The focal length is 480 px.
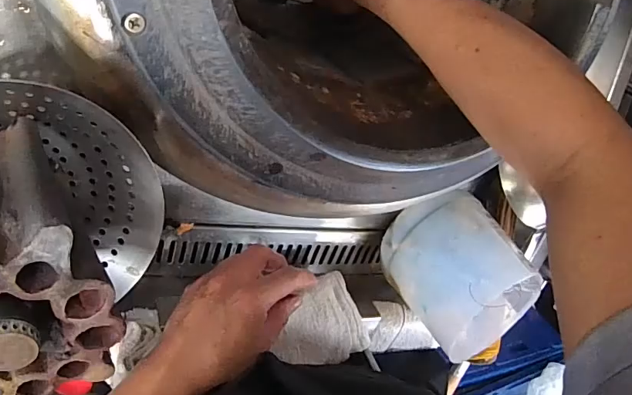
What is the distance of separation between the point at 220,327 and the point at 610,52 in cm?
58.7

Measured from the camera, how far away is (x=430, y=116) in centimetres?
39.1

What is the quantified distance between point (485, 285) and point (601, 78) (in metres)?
0.33

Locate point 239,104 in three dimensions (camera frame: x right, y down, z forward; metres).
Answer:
(-0.045, -0.056, 0.278)

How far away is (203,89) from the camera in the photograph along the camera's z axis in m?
0.27

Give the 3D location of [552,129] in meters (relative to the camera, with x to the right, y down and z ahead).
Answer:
(0.145, -0.039, 0.261)

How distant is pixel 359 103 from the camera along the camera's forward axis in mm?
391

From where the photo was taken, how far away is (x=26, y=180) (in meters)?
0.23

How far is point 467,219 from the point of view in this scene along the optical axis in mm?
501

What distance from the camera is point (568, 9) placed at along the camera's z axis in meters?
0.36

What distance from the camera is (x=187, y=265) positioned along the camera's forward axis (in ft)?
1.60

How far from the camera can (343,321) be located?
1.634ft

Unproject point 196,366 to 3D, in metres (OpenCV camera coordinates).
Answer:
(-0.083, 0.124, 0.320)

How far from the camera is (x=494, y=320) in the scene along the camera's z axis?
22.33 inches
